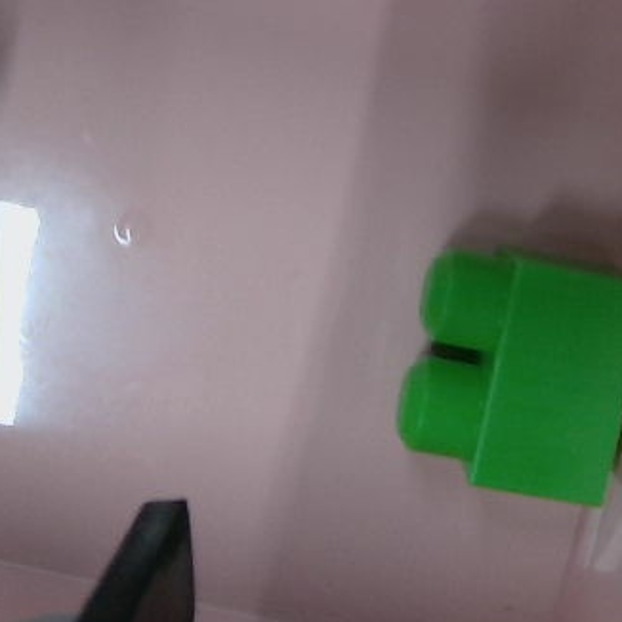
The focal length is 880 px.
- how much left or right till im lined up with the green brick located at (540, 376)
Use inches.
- Right 1.1 in.
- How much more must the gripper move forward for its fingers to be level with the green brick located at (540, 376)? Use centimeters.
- 7.9 cm.
